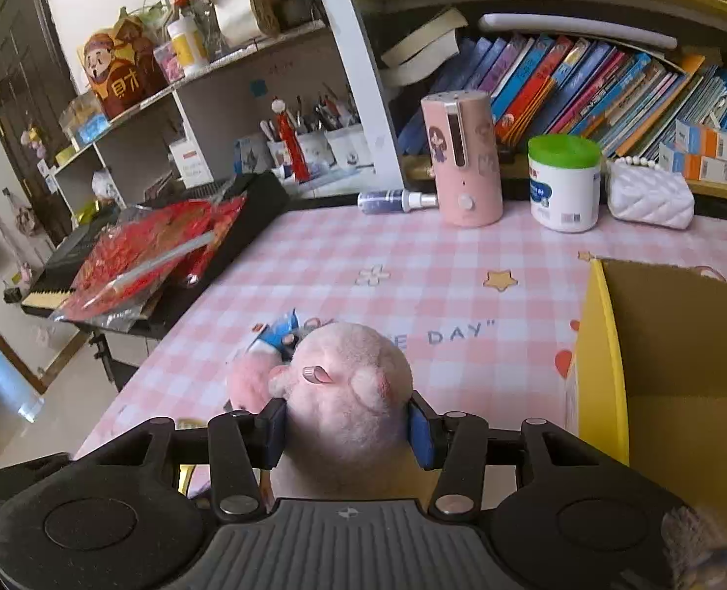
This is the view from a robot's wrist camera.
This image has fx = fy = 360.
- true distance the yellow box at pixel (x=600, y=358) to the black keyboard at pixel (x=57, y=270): 122.4cm.
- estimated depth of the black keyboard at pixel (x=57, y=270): 81.2cm.
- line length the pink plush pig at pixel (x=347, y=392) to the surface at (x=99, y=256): 74.5cm.
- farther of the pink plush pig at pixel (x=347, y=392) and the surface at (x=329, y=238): The surface at (x=329, y=238).
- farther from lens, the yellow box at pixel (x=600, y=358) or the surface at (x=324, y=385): The yellow box at pixel (x=600, y=358).
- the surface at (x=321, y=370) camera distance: 12.1cm.
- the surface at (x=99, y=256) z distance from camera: 61.6cm.
